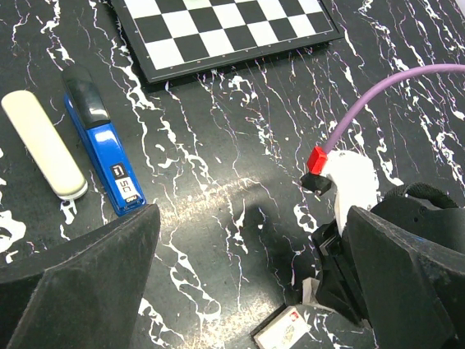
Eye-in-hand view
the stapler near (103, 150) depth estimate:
30.6 cm
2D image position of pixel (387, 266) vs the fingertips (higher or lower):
lower
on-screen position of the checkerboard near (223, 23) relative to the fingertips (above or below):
above
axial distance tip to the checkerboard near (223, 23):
34.6 cm
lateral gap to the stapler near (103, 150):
left by 14.6 cm
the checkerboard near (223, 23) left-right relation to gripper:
left
